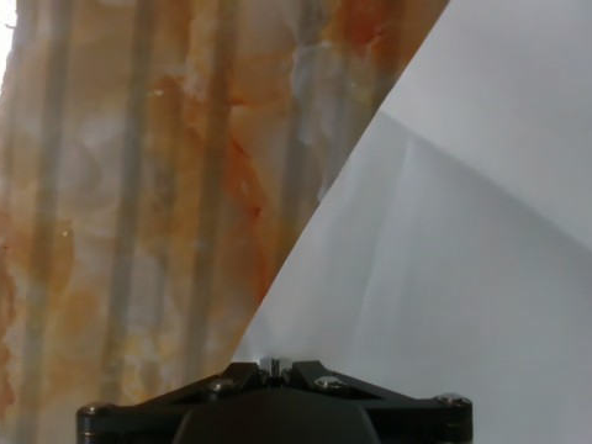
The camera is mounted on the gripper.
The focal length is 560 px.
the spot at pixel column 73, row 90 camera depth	10.5 inches.
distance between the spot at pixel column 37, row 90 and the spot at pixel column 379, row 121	6.5 inches.
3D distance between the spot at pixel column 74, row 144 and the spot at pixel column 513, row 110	8.4 inches.
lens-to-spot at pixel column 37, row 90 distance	10.5 inches.
